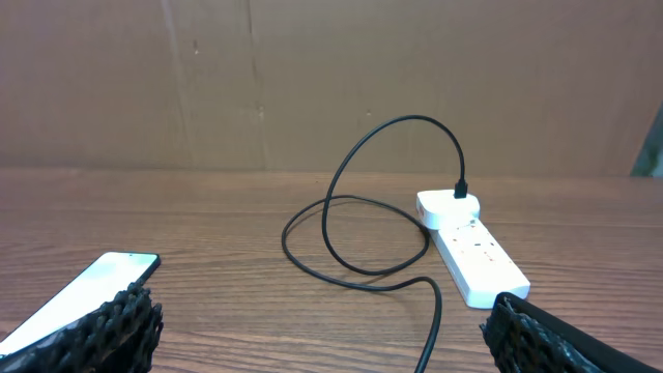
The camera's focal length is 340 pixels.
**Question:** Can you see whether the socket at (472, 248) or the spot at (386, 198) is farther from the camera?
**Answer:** the spot at (386, 198)

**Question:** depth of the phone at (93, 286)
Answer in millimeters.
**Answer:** about 355 mm

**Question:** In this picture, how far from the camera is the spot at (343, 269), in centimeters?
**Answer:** about 38.5 cm

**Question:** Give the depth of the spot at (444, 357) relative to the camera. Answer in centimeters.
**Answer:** about 28.1 cm

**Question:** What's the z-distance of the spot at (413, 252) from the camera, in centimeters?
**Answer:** about 41.1 cm

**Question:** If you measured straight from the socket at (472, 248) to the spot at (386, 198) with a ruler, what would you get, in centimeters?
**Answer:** about 18.2 cm

